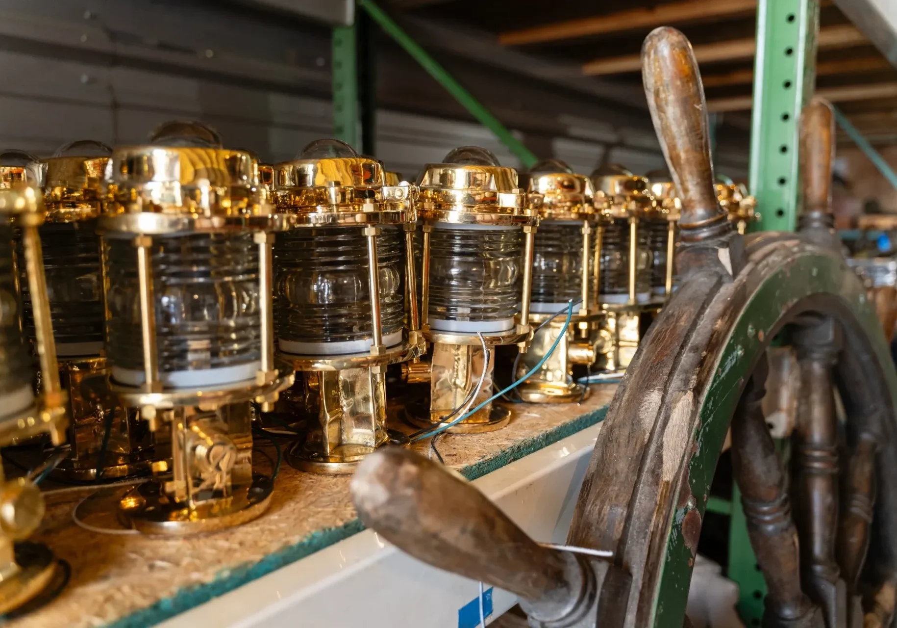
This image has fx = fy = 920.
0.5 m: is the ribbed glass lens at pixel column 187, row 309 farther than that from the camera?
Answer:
yes
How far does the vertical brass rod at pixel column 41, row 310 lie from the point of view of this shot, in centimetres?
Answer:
60.1 cm
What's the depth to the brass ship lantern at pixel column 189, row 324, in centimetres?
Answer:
66.1 cm
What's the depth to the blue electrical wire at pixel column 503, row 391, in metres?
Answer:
0.871 m
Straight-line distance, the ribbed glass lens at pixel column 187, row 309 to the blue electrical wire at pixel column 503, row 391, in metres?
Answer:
0.327 m
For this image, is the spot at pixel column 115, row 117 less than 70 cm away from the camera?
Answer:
no
